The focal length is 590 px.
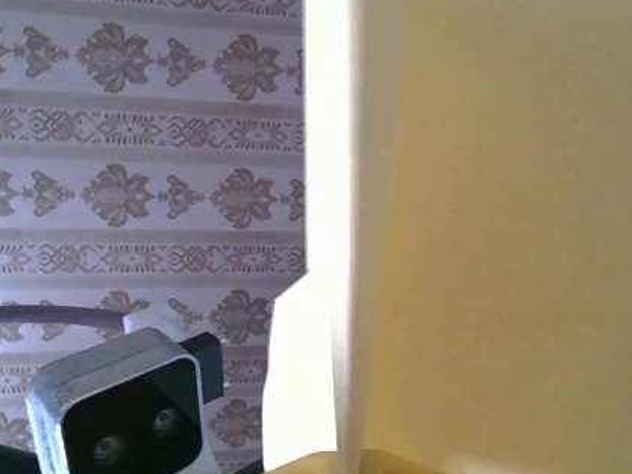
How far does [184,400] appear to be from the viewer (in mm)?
183

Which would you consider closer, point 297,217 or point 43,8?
point 43,8

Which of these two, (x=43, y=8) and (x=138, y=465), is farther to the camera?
(x=43, y=8)

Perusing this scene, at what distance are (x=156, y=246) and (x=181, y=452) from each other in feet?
1.635

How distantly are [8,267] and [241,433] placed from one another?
1.095 ft

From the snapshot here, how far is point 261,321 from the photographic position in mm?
712

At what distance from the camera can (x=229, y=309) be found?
0.701 m

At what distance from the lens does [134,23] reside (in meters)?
0.608

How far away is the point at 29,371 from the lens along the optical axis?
2.216 ft

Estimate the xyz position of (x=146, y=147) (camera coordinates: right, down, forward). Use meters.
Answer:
(-0.180, -0.095, 0.639)

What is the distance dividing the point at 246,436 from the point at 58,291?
0.287m

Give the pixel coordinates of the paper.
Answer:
(579,223)

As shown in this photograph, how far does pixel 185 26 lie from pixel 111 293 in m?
0.299

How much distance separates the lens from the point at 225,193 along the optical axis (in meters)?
0.667

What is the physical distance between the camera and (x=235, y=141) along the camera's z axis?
656 millimetres

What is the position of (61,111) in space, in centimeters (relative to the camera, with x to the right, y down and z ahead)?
(-25.9, -12.8, 61.5)

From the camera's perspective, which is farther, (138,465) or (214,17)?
(214,17)

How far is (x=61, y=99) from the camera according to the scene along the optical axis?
24.09 inches
